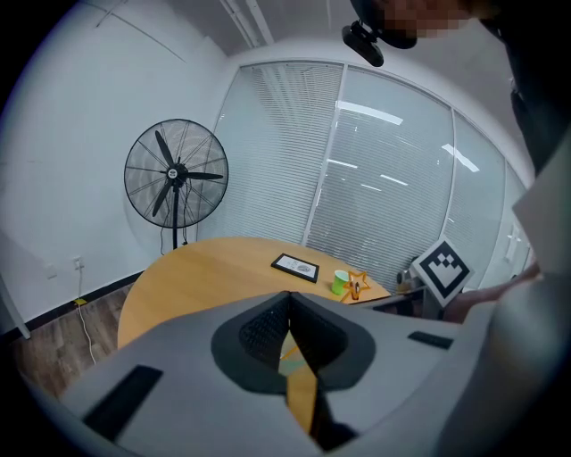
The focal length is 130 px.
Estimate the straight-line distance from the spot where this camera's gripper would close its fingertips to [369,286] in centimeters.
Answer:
64.0

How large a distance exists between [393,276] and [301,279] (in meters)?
0.894

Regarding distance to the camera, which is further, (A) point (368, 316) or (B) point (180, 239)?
(B) point (180, 239)

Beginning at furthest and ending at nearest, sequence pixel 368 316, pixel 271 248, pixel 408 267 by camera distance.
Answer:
pixel 408 267, pixel 271 248, pixel 368 316

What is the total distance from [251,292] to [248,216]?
79.9cm

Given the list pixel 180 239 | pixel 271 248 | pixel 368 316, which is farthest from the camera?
pixel 180 239

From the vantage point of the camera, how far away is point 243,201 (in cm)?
108.2

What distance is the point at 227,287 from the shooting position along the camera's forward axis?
36.6 centimetres

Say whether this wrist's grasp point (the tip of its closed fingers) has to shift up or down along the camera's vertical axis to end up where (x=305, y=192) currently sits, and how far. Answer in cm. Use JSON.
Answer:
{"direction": "up", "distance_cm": 31.4}

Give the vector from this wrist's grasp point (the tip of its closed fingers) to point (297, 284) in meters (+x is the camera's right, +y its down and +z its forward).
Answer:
(0.030, 0.157, 0.368)

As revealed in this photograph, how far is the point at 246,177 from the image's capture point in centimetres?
104.4

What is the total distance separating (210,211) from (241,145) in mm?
623

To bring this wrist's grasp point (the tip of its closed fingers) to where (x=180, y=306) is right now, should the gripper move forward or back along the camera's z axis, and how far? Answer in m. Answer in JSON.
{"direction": "forward", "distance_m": 0.135}

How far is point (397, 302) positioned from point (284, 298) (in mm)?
152

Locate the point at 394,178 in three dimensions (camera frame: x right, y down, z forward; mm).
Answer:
(774, -360, 789)

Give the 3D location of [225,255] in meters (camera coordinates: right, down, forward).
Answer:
(-0.267, 0.120, 0.544)

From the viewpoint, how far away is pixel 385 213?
0.843 meters

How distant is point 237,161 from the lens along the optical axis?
1.040 metres

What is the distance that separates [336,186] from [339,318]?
96.0 cm

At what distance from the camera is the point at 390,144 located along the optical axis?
29.71 inches

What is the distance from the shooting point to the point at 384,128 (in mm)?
743

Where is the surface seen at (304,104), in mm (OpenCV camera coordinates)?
(138, -983, 850)

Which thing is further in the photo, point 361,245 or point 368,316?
point 361,245

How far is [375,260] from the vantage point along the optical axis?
2.963 feet

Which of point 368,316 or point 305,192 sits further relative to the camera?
point 305,192

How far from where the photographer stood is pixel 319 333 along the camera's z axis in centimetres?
6.7

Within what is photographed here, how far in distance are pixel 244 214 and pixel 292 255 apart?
1.960ft
